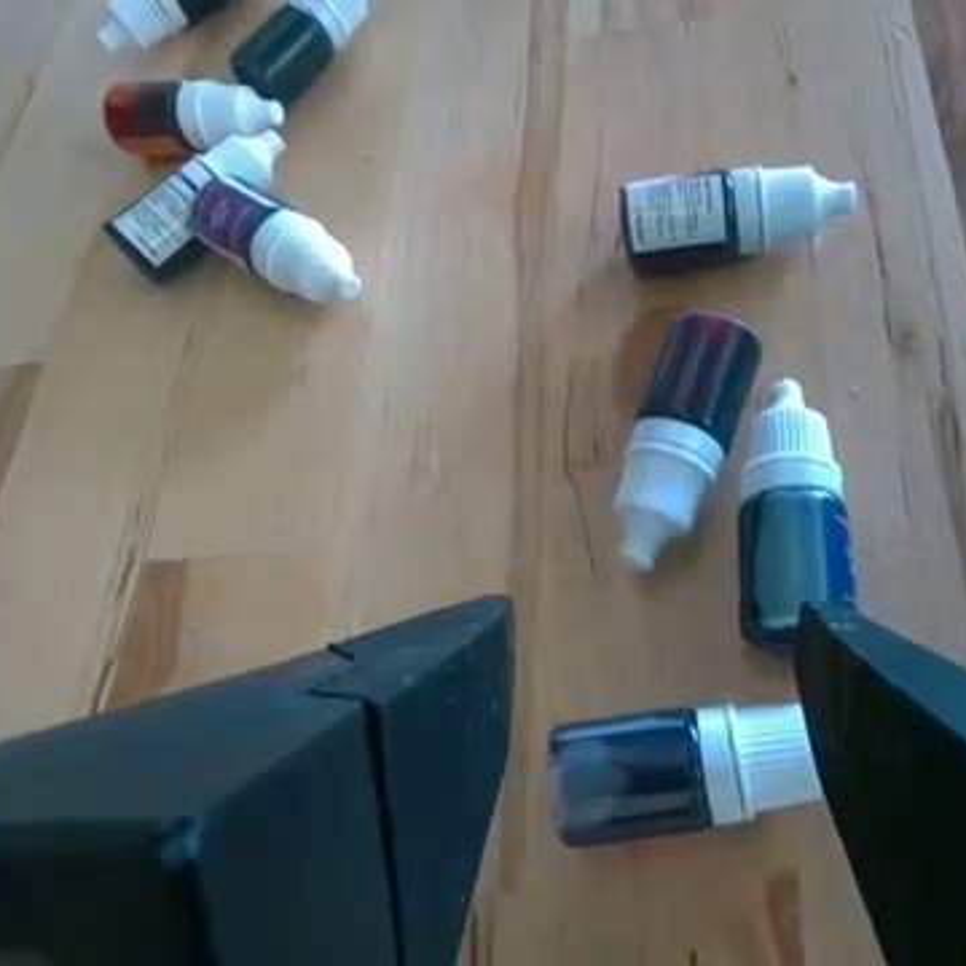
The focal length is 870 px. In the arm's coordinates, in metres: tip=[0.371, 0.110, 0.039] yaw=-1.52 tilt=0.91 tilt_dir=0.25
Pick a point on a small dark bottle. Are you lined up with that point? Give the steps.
Small dark bottle: pixel (285, 55)
Spot straight below the gripper: (701, 698)
Error right in the image ≈ -0.100 m
Error up in the image ≈ 0.180 m
Image right, in the arm's axes = (cos(yaw), sin(yaw)) = (cos(-1.52), sin(-1.52)) = (0.051, -0.999)
Image up, in the arm's axes = (-sin(yaw), cos(yaw)) = (0.999, 0.051)
Move = error right * image right + error up * image up = -0.100 * (0.051, -0.999) + 0.180 * (0.999, 0.051) = (0.175, 0.109) m
Target = tip + move = (0.371, 0.110) + (0.175, 0.109) = (0.546, 0.219) m
Length of the move = sqrt(0.175^2 + 0.109^2) = 0.206 m
Lined up (within 0.02 m)? 0.206 >= 0.02, so no
